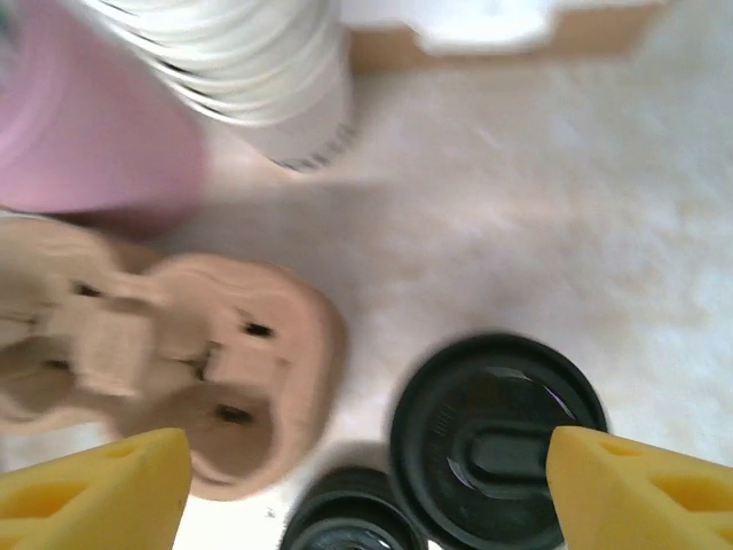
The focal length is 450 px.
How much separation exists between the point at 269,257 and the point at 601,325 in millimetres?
222

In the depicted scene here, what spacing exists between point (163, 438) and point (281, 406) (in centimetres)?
11.8

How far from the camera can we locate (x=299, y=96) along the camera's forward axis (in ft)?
0.665

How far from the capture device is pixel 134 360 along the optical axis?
8.82 inches

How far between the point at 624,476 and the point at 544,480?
0.105 m

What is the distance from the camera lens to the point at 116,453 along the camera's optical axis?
3.11 inches

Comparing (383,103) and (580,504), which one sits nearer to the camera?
(580,504)

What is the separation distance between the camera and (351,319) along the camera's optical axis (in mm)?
301

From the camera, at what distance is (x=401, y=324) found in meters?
0.297

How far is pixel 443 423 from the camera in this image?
0.170 meters

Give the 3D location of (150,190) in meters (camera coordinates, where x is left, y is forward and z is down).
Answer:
(0.132, 0.274, -0.054)

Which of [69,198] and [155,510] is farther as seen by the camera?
[69,198]

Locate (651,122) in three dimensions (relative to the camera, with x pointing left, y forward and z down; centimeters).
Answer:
(-18.7, 29.3, -10.4)

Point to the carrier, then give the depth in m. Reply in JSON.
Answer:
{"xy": [172, 367], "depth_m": 0.242}

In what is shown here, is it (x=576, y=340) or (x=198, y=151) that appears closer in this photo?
(x=576, y=340)

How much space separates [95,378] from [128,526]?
7.20 inches

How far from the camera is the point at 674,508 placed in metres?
0.061

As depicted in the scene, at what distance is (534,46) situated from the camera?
0.284 m
